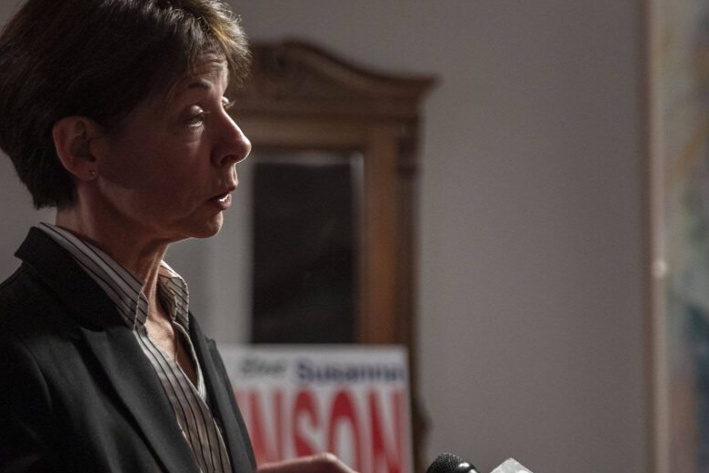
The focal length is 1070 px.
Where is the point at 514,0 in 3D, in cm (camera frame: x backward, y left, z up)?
(-329, -49, 72)

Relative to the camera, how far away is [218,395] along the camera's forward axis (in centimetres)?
113

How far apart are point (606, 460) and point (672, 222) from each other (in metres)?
0.76

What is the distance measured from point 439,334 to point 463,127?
63 cm

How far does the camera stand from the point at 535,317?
3259 mm

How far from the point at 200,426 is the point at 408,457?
1895 mm

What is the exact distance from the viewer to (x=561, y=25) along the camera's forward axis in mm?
3315

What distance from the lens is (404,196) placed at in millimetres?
3149

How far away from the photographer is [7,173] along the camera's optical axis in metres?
2.96

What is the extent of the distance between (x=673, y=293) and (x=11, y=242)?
6.46ft

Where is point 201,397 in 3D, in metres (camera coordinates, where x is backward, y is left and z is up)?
(-1.10, 0.16, -0.17)

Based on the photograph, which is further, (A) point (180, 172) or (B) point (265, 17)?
(B) point (265, 17)

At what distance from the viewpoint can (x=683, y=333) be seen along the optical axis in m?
3.27

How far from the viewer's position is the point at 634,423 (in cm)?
329

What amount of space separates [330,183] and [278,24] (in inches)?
19.5

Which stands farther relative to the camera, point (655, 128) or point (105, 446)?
point (655, 128)

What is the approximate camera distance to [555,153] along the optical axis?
3296 millimetres

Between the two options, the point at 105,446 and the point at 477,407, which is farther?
the point at 477,407

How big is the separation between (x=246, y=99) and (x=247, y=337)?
68cm

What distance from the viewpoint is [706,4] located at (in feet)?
11.0

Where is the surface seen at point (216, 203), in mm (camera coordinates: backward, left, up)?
(-1112, 144, 35)
